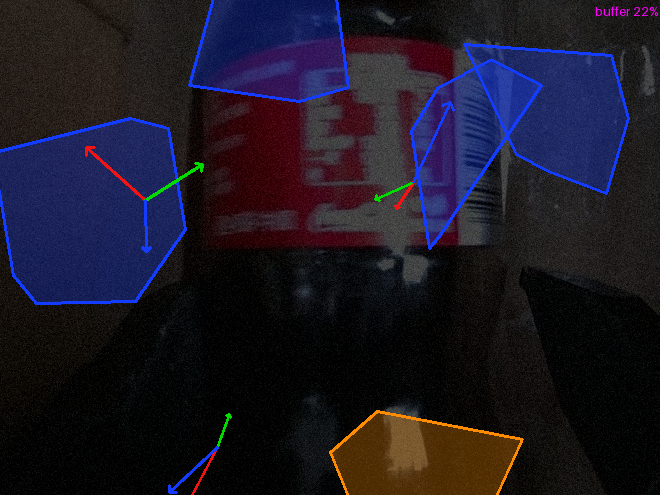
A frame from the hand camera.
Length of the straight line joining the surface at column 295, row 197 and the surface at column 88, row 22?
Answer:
6.1 cm.
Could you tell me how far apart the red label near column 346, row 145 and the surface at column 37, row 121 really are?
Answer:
5.7 cm.
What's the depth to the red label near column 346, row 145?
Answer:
7.2 cm.
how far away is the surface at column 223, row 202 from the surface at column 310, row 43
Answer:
3.2 cm.
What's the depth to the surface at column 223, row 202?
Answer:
8.2 cm.
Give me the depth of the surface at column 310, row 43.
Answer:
7.2 cm.
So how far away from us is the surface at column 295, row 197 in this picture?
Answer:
7.4 cm.
